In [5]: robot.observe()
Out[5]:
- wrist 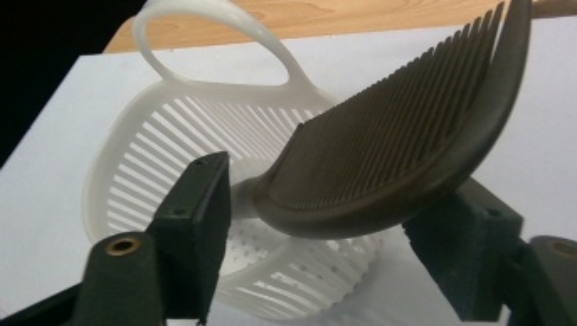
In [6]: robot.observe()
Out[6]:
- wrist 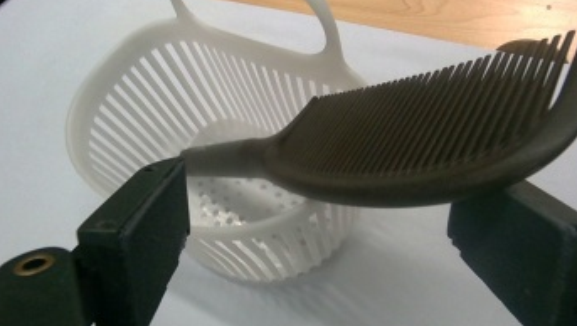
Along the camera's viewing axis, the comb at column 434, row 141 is 3.7 inches out.
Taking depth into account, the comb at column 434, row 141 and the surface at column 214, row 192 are 6.7 inches apart.
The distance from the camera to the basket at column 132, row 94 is 7.9 inches.
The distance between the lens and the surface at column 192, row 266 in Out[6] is 8.5 inches.
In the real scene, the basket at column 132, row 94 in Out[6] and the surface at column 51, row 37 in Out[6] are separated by 9.9 inches, point to point.
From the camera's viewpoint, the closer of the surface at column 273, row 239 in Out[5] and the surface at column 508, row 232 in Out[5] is the surface at column 508, row 232 in Out[5].
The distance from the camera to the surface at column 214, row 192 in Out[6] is 9.4 inches.
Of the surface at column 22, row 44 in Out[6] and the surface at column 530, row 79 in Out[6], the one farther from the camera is the surface at column 22, row 44 in Out[6].
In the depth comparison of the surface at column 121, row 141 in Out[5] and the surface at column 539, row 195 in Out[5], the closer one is the surface at column 539, row 195 in Out[5].
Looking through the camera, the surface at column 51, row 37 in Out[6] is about 14.7 inches away.
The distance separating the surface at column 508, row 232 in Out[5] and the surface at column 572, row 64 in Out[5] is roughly 7.3 inches.
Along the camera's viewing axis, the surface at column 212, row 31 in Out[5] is 16.6 inches out.
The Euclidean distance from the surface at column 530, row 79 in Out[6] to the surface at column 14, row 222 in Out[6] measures 12.4 inches.
